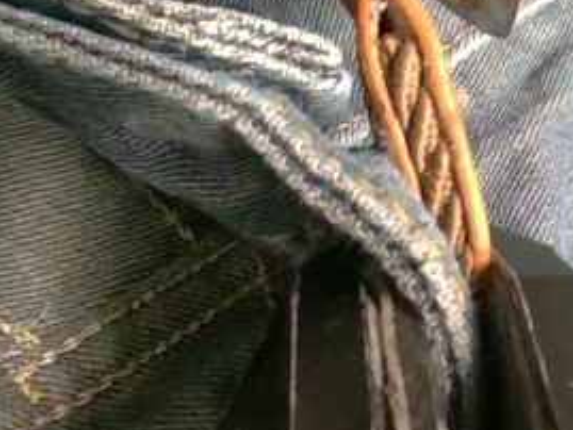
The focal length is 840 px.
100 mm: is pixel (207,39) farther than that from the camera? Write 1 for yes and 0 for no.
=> 0
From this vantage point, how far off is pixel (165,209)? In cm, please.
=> 12.5 cm
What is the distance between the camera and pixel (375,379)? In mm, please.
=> 65 mm
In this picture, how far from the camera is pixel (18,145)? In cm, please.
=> 12.4 cm
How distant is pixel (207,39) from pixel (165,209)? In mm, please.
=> 55 mm
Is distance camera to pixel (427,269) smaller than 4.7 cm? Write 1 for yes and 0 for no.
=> 0
